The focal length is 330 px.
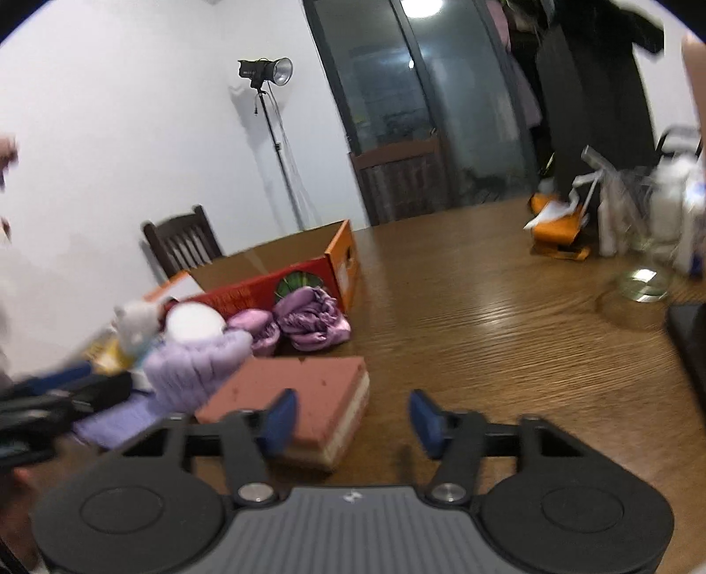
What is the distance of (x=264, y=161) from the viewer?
192.9 centimetres

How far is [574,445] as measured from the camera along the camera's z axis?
2.61 inches

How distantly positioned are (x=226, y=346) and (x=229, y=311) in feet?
0.330

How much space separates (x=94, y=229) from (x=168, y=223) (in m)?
0.311

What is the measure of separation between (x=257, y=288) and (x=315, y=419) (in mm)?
203

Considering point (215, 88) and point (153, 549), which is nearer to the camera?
point (153, 549)

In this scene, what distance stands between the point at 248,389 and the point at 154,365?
10.4 centimetres

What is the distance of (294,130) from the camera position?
5.978 feet

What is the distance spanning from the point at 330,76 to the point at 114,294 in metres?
1.825

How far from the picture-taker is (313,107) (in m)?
1.755

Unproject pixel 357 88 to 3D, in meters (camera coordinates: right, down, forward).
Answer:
(0.029, -1.507, 1.770)

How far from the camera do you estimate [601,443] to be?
123 millimetres

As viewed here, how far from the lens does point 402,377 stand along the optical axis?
22.9 cm

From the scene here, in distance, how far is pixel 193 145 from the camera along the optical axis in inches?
51.15

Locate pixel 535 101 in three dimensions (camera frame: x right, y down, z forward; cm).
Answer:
(154.1, -183.8, 200.4)

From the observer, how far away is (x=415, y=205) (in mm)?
1525

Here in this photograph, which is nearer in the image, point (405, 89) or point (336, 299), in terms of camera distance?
point (336, 299)

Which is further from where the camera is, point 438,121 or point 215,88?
point 438,121

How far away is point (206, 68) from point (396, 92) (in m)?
1.216

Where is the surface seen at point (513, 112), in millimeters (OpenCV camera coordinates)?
(1063, -1363, 1669)

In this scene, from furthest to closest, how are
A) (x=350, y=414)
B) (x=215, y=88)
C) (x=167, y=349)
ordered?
(x=215, y=88) → (x=167, y=349) → (x=350, y=414)

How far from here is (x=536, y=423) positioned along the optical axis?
82 millimetres

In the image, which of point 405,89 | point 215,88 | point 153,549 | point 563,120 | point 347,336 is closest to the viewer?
point 153,549
